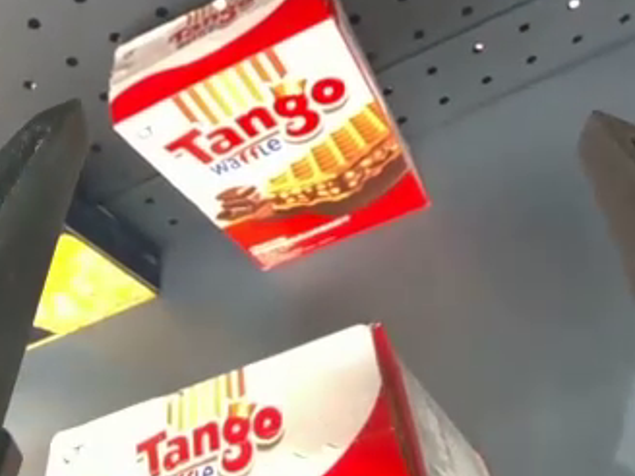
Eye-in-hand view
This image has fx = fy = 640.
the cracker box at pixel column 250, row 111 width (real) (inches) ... 3.9
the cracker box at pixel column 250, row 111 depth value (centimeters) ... 26.1
